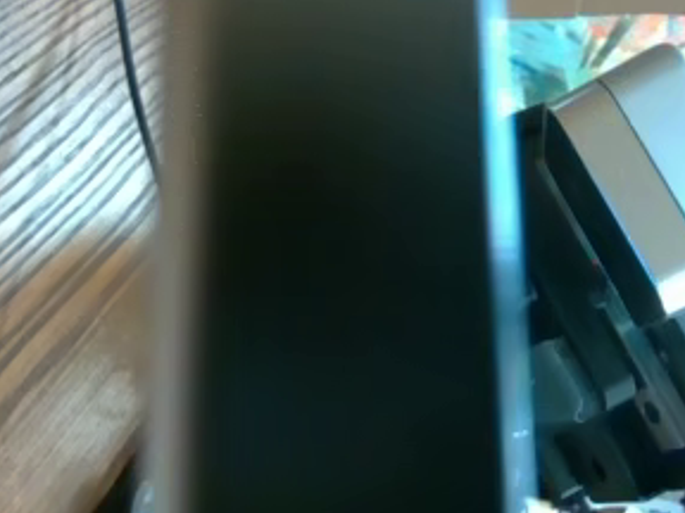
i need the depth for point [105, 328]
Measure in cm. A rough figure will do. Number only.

37

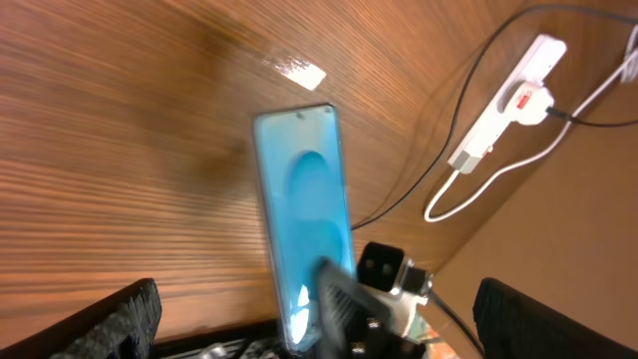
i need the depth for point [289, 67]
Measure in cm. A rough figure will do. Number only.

25

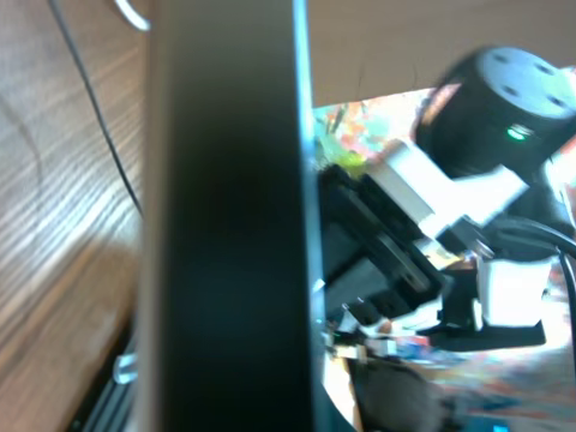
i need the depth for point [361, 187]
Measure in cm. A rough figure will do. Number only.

20

